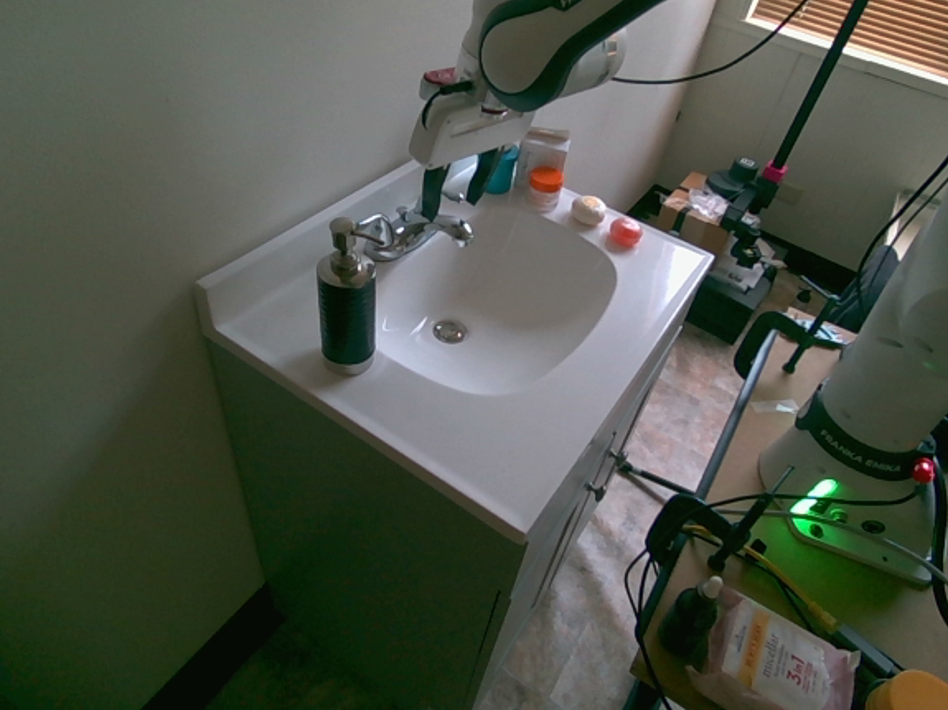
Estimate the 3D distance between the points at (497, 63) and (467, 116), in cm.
15.2
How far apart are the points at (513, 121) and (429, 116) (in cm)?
15.1
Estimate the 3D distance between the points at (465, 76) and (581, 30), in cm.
21.0
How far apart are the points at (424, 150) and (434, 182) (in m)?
0.074
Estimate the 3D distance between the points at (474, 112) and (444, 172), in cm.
8.5
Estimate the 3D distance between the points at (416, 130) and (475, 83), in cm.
8.7
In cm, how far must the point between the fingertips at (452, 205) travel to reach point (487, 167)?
7.0
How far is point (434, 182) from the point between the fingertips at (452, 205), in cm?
7.9
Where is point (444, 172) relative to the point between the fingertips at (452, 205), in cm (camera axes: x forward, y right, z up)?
-8.7, -0.5, 2.6
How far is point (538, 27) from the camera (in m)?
0.585
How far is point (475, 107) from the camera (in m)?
0.762
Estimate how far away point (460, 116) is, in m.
0.750
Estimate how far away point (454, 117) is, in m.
0.743
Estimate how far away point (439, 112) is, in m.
0.730
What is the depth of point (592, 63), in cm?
65.0
